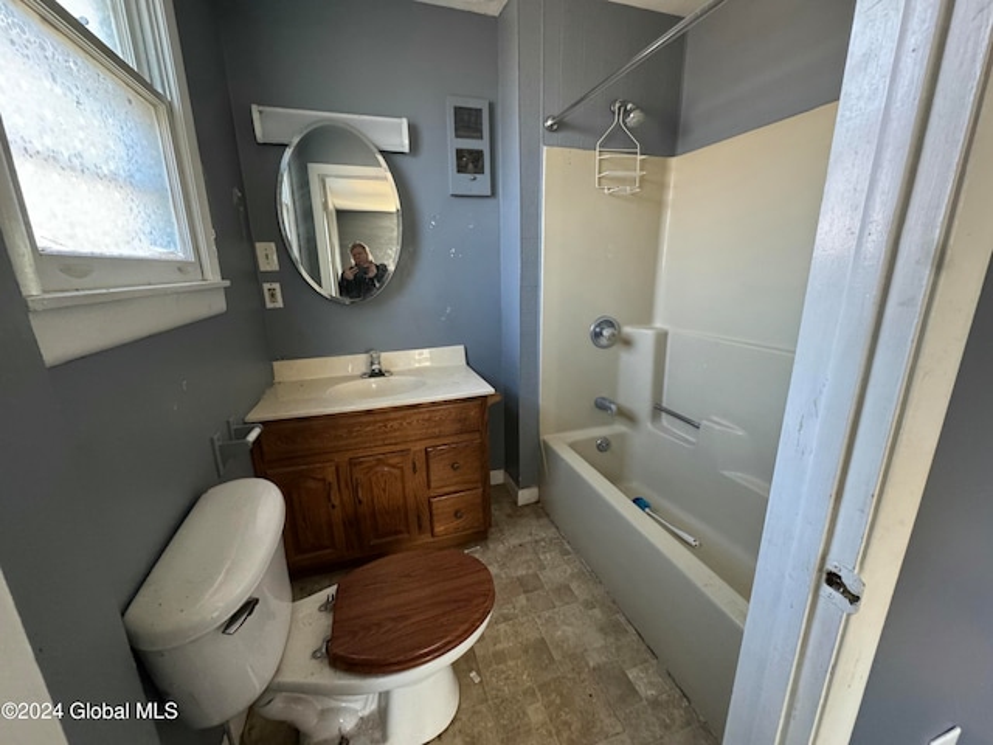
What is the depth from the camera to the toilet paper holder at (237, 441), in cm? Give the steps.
Edges: (215, 471), (261, 425)
Actual size parallel to the image plane ≈ 19.0 cm
Size in the image = √((261 - 215)² + (471 - 425)²) = 65 px
Focal length ≈ 380 px
Depth = focal length · actual size / size in the image = 380 · 19.0 / 65 = 111.1 cm
